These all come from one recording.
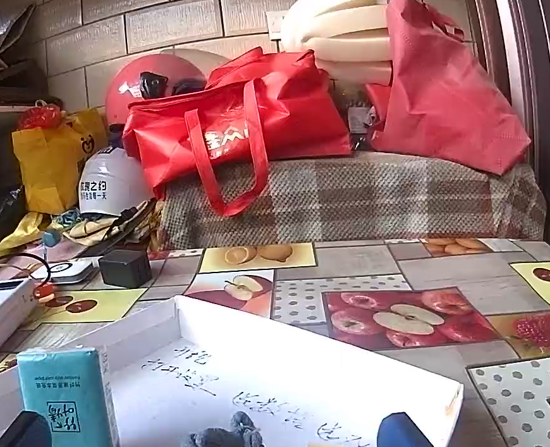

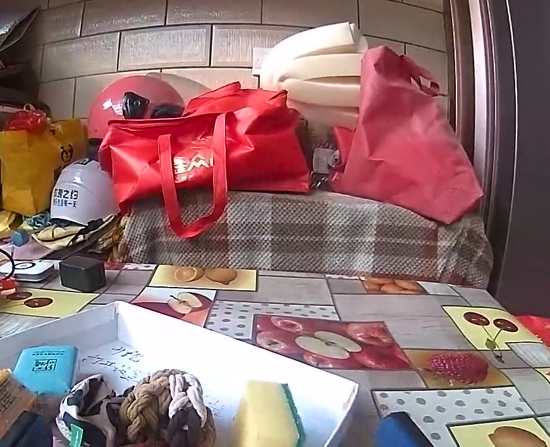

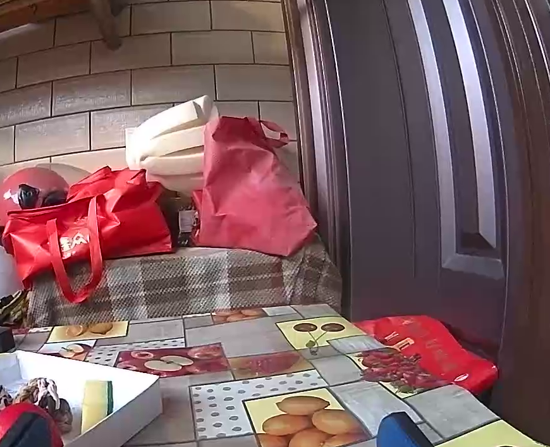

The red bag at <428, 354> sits 71.8 cm from the camera.
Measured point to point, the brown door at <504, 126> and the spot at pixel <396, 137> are 35.5 cm apart.
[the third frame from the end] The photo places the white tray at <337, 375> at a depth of 23.3 cm.
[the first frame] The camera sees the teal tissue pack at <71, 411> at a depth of 16.2 cm.
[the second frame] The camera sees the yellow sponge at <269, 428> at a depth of 18.5 cm.
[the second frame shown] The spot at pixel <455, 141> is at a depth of 70.0 cm.
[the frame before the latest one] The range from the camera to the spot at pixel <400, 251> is 69.8 cm.
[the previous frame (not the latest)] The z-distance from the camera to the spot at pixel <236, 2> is 100.6 cm.
